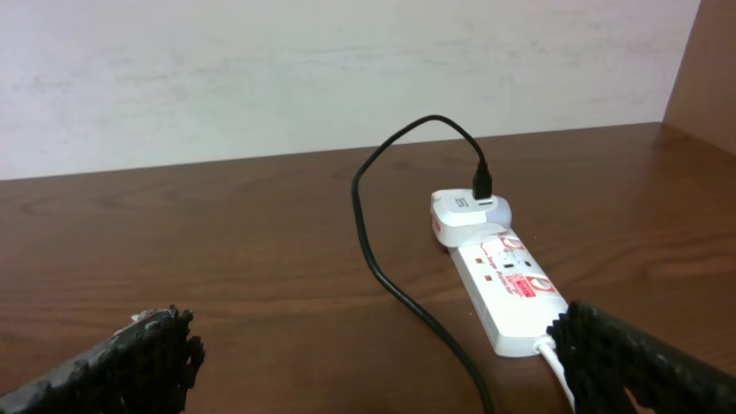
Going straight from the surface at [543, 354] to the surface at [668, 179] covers 36.2 cm.
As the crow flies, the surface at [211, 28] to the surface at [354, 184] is 29.7 cm.
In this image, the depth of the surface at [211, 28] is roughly 51.5 cm.
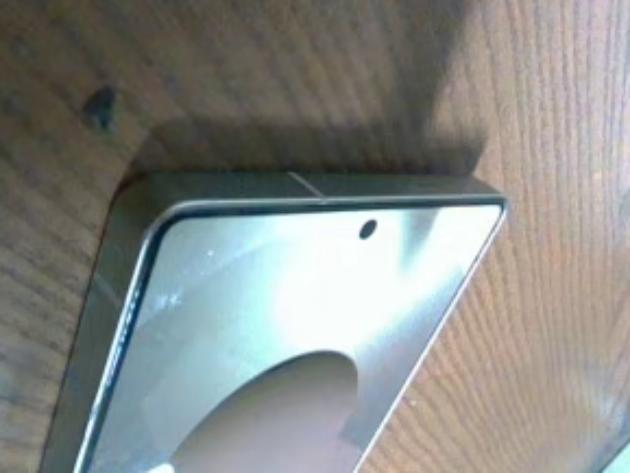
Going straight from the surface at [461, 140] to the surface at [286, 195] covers 5.0 cm.
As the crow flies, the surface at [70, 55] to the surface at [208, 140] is 2.3 cm.
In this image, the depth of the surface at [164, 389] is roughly 9.4 cm.
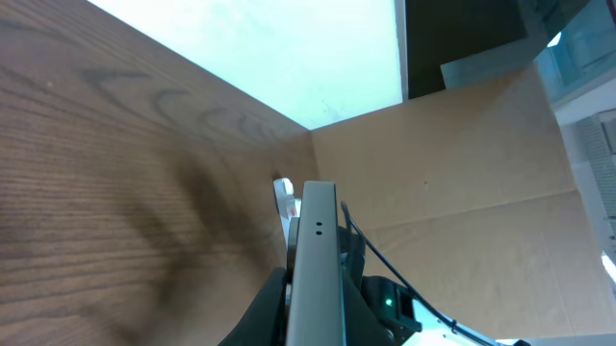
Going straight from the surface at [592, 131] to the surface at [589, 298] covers 299.0 cm.
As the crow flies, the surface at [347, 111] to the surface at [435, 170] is 35.5 cm.
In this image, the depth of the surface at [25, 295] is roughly 24.8 cm.
